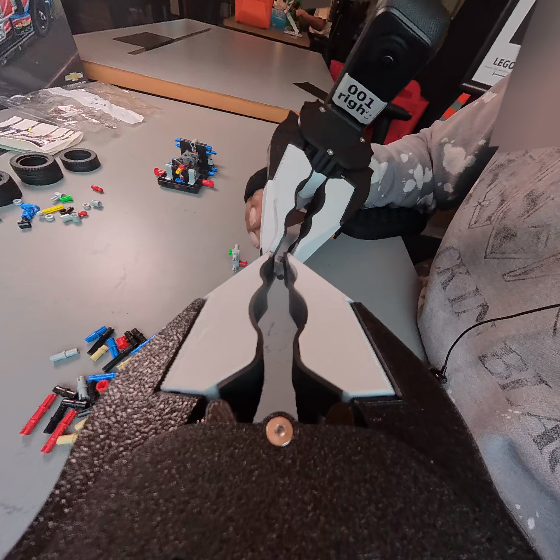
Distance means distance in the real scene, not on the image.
<question>The spot at [480, 253] from the spot at [225, 140], distance? Tell me briefly.</question>
<answer>Around 46.7 cm, point to point.</answer>
<question>Depth of the spot at [553, 292] from the viewer? Tell me briefly.</question>
<answer>The spot at [553, 292] sits about 16.0 cm away.</answer>
<question>depth of the spot at [488, 26]
Tell me briefly.</question>
<answer>Roughly 75.6 cm.</answer>
<question>Depth of the spot at [225, 140] from the viewer? Tell me briefly.</question>
<answer>It's 47.2 cm away.</answer>
